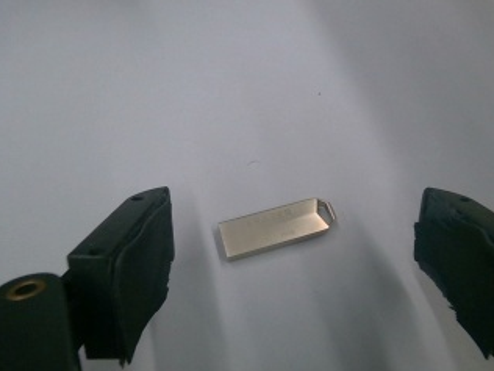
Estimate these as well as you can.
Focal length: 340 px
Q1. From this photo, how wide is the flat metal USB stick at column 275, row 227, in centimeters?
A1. 1.2 cm

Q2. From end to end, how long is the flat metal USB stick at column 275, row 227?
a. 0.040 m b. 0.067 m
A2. a. 0.040 m

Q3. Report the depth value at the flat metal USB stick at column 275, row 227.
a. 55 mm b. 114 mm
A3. b. 114 mm

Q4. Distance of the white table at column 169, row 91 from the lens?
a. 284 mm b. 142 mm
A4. b. 142 mm

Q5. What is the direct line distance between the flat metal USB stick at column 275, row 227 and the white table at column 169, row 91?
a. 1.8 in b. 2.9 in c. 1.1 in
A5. b. 2.9 in

